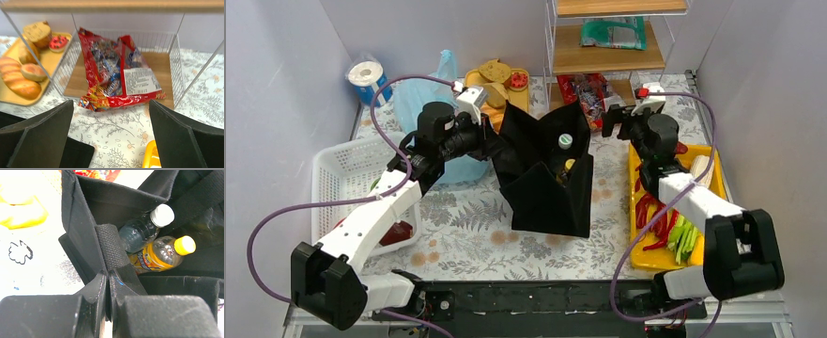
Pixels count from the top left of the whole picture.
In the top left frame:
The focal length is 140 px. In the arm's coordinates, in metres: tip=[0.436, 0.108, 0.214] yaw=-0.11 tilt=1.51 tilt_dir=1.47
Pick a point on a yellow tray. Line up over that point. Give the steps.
Yellow tray: at (53, 60)
Going straight down, the gripper lands at: (117, 146)
Offset right in the picture ≈ -0.208 m
Offset up in the picture ≈ 0.266 m
Picture right, in the arm's axes = (cos(yaw), sin(yaw)) = (cos(-0.11), sin(-0.11)) = (0.994, -0.110)
Picture up, in the arm's axes = (-sin(yaw), cos(yaw)) = (0.110, 0.994)
Move = offset right × picture right + offset up × picture up = -0.208 × (0.994, -0.110) + 0.266 × (0.110, 0.994) = (-0.177, 0.287) m
Target = tip + move = (0.436, 0.108) + (-0.177, 0.287) = (0.259, 0.395) m
Distance to move = √((-0.177)² + 0.287²) = 0.337 m
Lined up before the move (within 0.02 m)? 0.337 ≥ 0.02, so no
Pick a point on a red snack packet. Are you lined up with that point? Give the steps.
Red snack packet: at (116, 78)
Going straight down, the gripper lands at: (117, 146)
Offset right in the picture ≈ 0.003 m
Offset up in the picture ≈ 0.132 m
Picture right, in the arm's axes = (cos(yaw), sin(yaw)) = (cos(-0.11), sin(-0.11)) = (0.994, -0.110)
Picture up, in the arm's axes = (-sin(yaw), cos(yaw)) = (0.110, 0.994)
Move = offset right × picture right + offset up × picture up = 0.003 × (0.994, -0.110) + 0.132 × (0.110, 0.994) = (0.018, 0.131) m
Target = tip + move = (0.436, 0.108) + (0.018, 0.131) = (0.454, 0.239) m
Distance to move = √(0.018² + 0.131²) = 0.132 m
Lined up (within 0.02 m)? 0.132 ≥ 0.02, so no
